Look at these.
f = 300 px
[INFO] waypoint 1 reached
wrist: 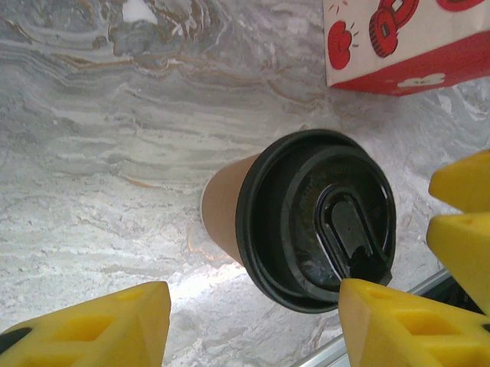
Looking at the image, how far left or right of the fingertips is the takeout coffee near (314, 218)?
2.6 cm to the right

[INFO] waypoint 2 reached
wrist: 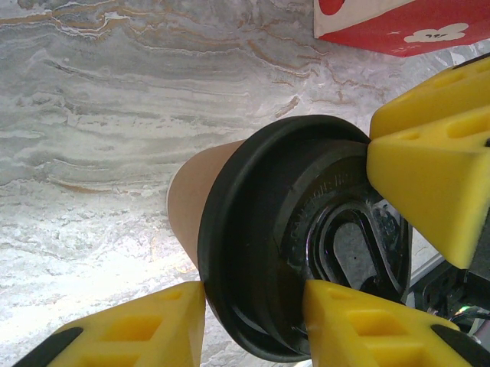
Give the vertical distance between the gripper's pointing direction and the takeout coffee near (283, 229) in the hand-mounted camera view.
2.4 cm up

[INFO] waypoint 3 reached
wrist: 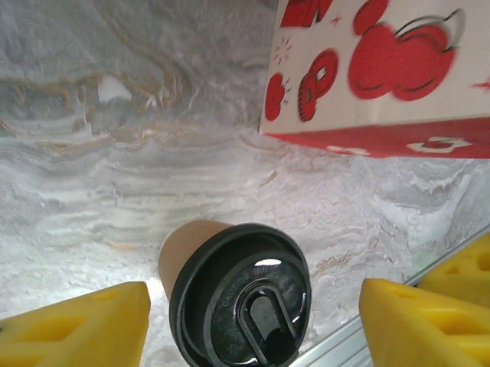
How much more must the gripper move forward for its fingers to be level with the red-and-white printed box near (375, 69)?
11.3 cm

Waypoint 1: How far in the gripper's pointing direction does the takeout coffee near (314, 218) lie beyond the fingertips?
4.2 cm

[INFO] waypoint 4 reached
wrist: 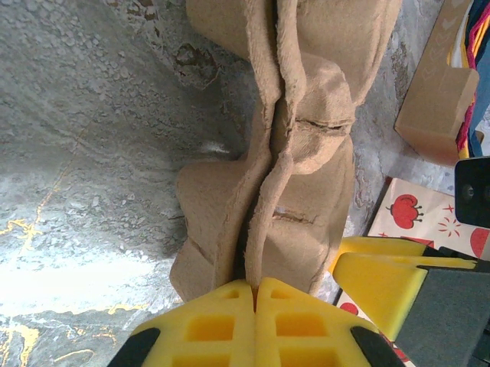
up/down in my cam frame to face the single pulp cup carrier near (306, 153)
up

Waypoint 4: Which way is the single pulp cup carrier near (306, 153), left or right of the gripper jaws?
right

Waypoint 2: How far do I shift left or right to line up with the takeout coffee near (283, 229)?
0.8 cm to the right

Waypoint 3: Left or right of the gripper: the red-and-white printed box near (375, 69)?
right

